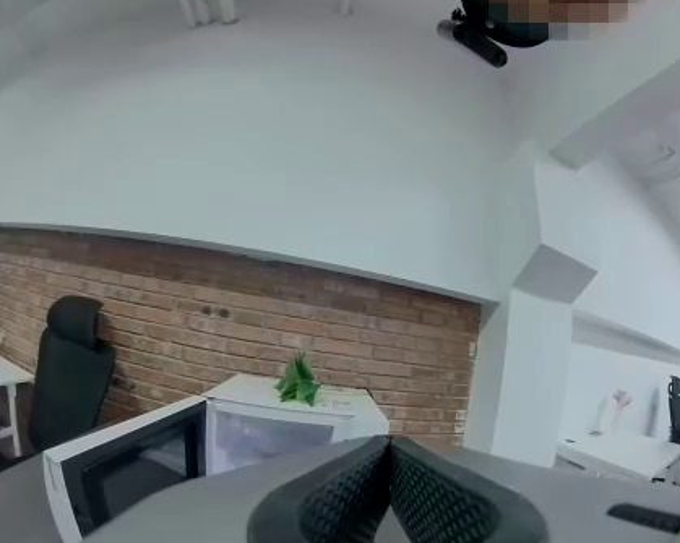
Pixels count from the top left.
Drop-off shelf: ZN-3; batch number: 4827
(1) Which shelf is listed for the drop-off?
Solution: ZN-3
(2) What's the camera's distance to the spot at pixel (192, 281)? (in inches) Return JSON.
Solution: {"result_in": 36.2}
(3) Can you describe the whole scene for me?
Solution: Two dark, textured gripper fingers reach in from the bottom over a grey surface, where a white microwave stands with its door open and something green and leafy on top. Behind it is a brick wall below a large white wall, with a black high-backed chair on the left. On the right, past a white pillar, there is a white desk with something pink on it.
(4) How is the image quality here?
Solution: The scene is evenly bright but slightly soft, with wide-angle distortion and a pixelated patch at the top right.
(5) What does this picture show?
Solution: A wide-angle view from a gripper shows an open white microwave with a green leafy object on top, in a room with white walls and a strip of brick.
